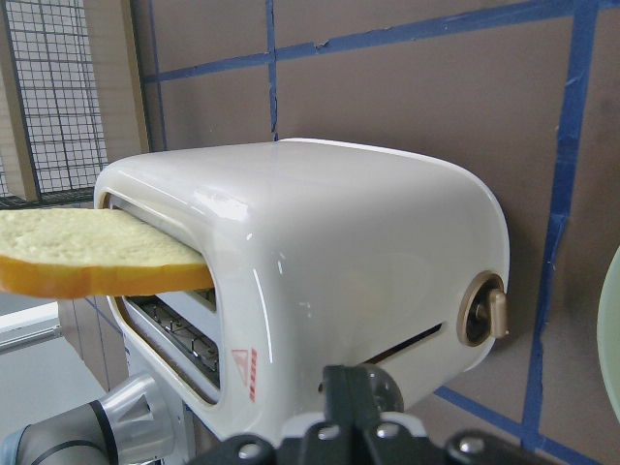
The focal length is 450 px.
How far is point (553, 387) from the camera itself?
251 millimetres

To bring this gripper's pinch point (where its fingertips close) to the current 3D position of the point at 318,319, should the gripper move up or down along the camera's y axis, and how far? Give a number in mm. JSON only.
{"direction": "up", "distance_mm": 29}

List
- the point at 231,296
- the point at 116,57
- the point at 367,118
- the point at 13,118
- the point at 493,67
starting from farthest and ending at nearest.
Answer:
the point at 116,57
the point at 13,118
the point at 367,118
the point at 493,67
the point at 231,296

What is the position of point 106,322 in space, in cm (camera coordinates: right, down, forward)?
(-47.9, 21.2, 102.3)

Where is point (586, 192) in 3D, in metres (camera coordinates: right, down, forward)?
(0.134, -0.018, 0.221)

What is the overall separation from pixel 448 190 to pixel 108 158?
2.110ft

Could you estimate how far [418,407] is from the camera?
0.330 metres

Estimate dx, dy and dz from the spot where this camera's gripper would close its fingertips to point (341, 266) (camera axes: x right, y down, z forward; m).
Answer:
(-0.001, -0.046, 0.006)

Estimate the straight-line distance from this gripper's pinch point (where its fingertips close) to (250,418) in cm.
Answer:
4.3

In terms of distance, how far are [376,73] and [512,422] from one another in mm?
241

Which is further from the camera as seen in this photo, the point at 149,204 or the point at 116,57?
the point at 116,57

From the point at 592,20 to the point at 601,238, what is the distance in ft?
0.337

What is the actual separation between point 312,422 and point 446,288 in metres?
0.101

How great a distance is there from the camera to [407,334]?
18.7 centimetres

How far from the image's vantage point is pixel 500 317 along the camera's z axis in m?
0.212

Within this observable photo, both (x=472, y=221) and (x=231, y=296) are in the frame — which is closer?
(x=231, y=296)

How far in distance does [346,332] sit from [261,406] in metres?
0.043

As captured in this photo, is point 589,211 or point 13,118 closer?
point 589,211

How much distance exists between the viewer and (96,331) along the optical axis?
1.112m

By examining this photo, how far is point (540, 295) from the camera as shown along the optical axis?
247 mm

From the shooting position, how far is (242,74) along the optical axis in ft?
1.390

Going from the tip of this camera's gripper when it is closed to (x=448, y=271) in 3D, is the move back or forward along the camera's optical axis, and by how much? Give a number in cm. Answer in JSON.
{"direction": "forward", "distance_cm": 4.4}

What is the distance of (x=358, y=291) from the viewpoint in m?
0.169

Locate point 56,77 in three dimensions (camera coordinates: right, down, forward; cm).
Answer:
(-42.5, -25.1, 73.3)

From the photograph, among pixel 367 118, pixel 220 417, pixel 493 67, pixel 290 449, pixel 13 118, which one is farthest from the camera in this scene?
pixel 13 118

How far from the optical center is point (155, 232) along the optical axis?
0.224 meters

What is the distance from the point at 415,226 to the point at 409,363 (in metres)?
0.059
